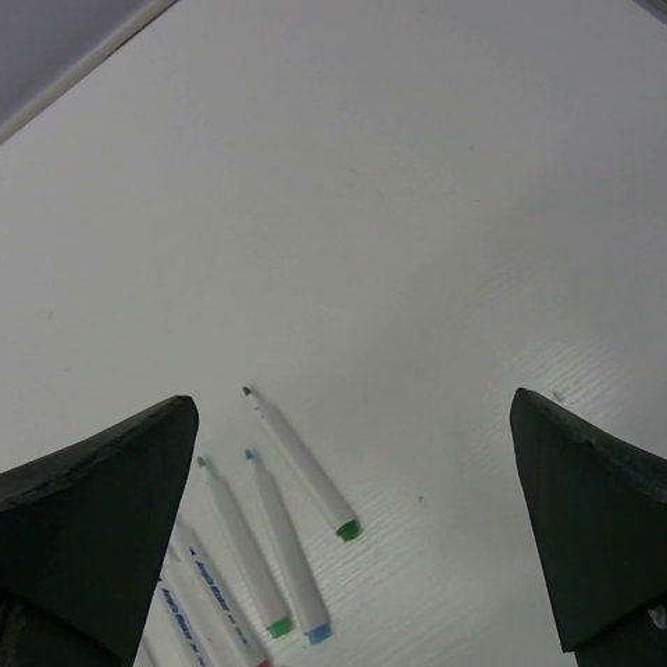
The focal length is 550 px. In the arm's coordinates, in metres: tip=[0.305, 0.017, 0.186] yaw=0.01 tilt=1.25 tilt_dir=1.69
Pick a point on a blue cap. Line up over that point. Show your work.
Blue cap: pixel (317, 635)
Spot straight below the gripper: (457, 472)
Offset right in the image ≈ -0.078 m
Offset up in the image ≈ -0.080 m
Image right, in the arm's axes = (cos(yaw), sin(yaw)) = (cos(0.01), sin(0.01)) = (1.000, 0.010)
Image up, in the arm's axes = (-sin(yaw), cos(yaw)) = (-0.010, 1.000)
Move = offset right × image right + offset up × image up = -0.078 × (1.000, 0.010) + (-0.080) × (-0.010, 1.000) = (-0.077, -0.081) m
Target = tip + move = (0.305, 0.017) + (-0.077, -0.081) = (0.228, -0.064) m
Length of the move = √((-0.077)² + (-0.081)²) = 0.112 m
Lined up before the move (within 0.02 m)? 0.112 ≥ 0.02, so no
